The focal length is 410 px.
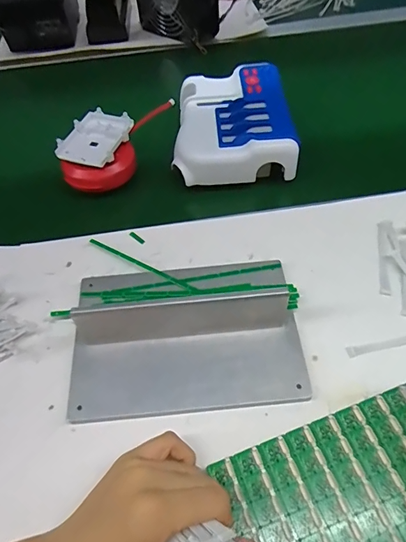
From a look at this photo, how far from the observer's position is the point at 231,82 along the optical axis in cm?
54.6

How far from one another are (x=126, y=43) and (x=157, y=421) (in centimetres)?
65.1

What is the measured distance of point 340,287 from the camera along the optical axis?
1.337ft

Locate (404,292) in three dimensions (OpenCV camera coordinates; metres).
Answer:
(0.195, 0.021, 0.399)

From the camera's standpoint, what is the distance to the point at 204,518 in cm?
24.1

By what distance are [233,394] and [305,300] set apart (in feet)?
0.388

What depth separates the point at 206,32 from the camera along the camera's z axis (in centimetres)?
70.3

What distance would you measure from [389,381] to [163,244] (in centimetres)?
24.9

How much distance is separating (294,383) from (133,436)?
13.7cm

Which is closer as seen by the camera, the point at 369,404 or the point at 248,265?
the point at 369,404

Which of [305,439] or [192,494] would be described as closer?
[192,494]

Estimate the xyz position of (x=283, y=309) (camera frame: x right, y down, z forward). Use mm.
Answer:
(67, 32, 342)

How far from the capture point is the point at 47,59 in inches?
26.56

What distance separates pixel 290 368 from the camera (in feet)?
1.139

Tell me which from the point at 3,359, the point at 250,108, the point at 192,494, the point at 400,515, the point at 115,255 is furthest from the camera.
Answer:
the point at 250,108

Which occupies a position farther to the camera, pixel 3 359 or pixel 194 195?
pixel 194 195

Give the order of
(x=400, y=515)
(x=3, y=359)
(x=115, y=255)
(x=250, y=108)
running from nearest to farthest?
(x=400, y=515), (x=3, y=359), (x=115, y=255), (x=250, y=108)

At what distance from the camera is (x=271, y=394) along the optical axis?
337mm

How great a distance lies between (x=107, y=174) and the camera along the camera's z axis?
467 mm

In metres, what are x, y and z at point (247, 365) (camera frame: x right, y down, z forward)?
(0.038, 0.080, 0.350)

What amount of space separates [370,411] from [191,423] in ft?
0.460

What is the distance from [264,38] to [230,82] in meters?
0.253

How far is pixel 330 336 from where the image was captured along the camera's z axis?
1.234ft
